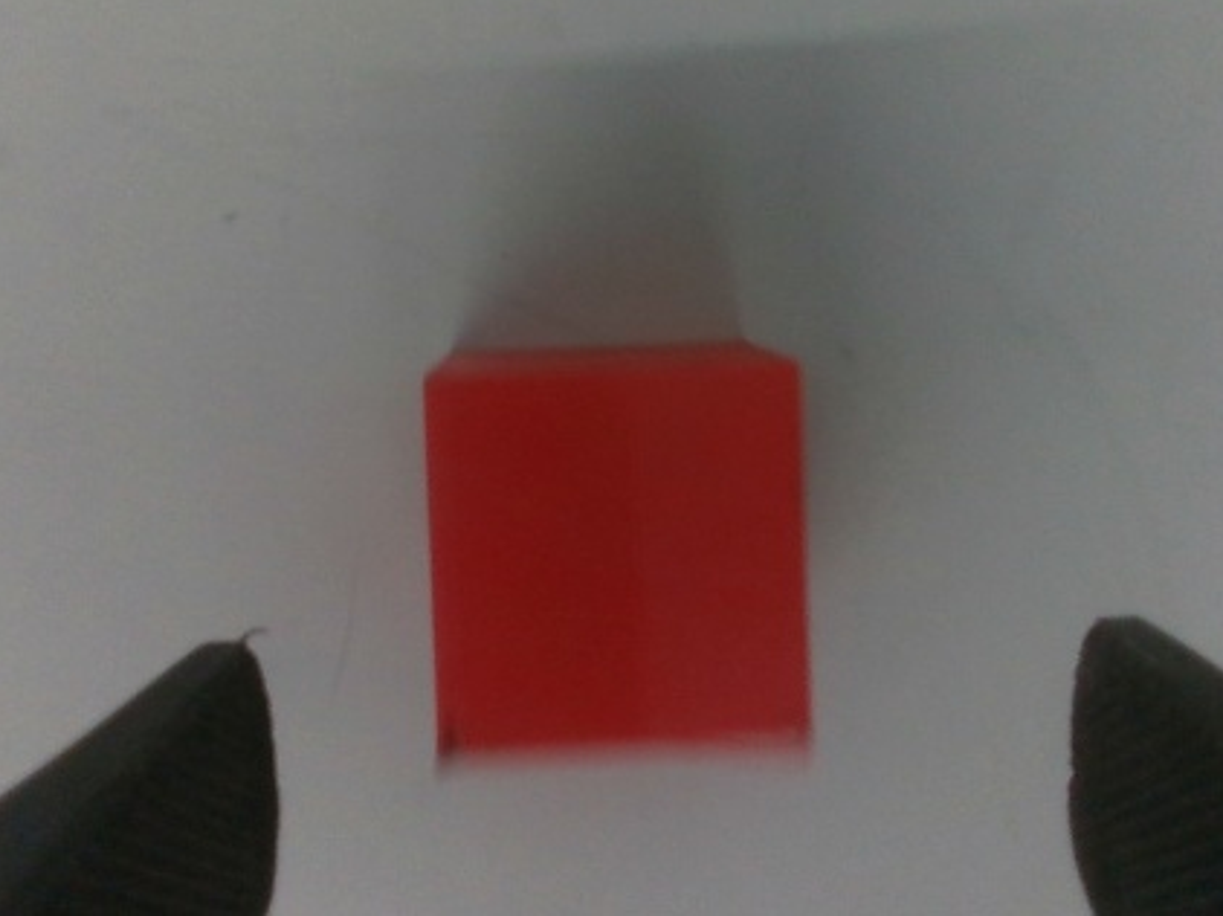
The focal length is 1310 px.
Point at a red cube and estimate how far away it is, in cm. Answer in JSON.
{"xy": [615, 494], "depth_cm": 16.2}
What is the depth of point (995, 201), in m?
0.21
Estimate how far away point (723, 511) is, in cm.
16.4
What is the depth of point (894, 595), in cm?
22.0
